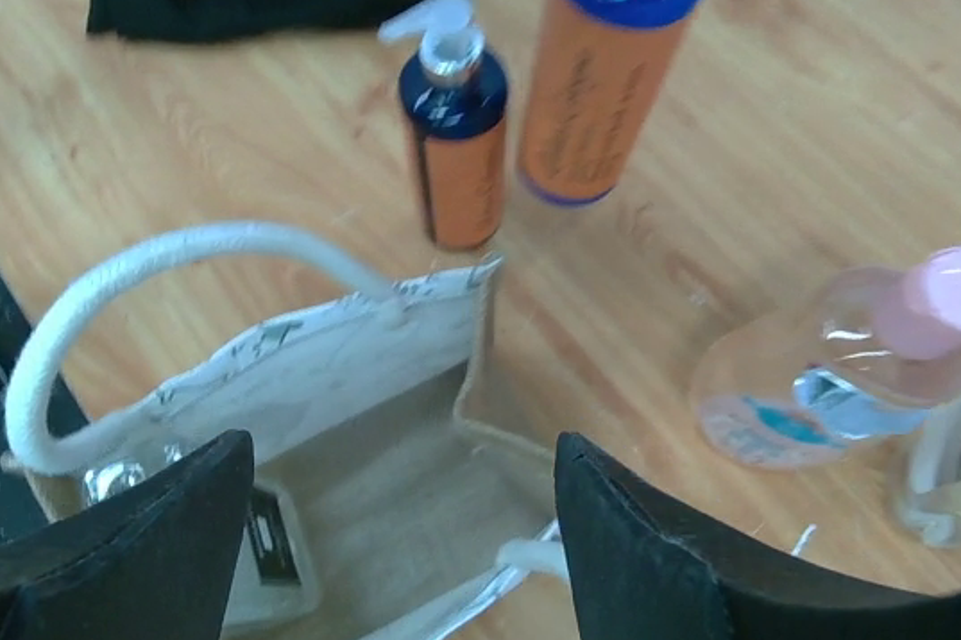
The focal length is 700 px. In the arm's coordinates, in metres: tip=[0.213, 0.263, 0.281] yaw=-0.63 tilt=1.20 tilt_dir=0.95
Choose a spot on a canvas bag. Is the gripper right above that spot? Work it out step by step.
Canvas bag: pixel (374, 403)
Going straight down, the gripper lands at: (437, 543)
Offset right in the image ≈ -0.036 m
Offset up in the image ≈ 0.081 m
Image right, in the arm's axes = (cos(yaw), sin(yaw)) = (cos(-0.63), sin(-0.63)) = (0.808, -0.589)
Image up, in the arm's axes = (-sin(yaw), cos(yaw)) = (0.589, 0.808)
Move = offset right · image right + offset up · image up = -0.036 · (0.808, -0.589) + 0.081 · (0.589, 0.808) = (0.019, 0.087) m
Target = tip + move = (0.213, 0.263) + (0.019, 0.087) = (0.232, 0.350) m
Distance to move = √(0.019² + 0.087²) = 0.089 m
Lined up (within 0.02 m)? 0.089 ≥ 0.02, so no
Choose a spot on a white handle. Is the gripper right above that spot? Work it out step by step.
White handle: pixel (40, 453)
Going straight down, the gripper lands at: (437, 543)
Offset right in the image ≈ -0.115 m
Offset up in the image ≈ 0.012 m
Image right, in the arm's axes = (cos(yaw), sin(yaw)) = (cos(-0.63), sin(-0.63)) = (0.808, -0.589)
Image up, in the arm's axes = (-sin(yaw), cos(yaw)) = (0.589, 0.808)
Move = offset right · image right + offset up · image up = -0.115 · (0.808, -0.589) + 0.012 · (0.589, 0.808) = (-0.086, 0.077) m
Target = tip + move = (0.213, 0.263) + (-0.086, 0.077) = (0.127, 0.340) m
Distance to move = √((-0.086)² + 0.077²) = 0.115 m
Lined up (within 0.02 m)? 0.115 ≥ 0.02, so no
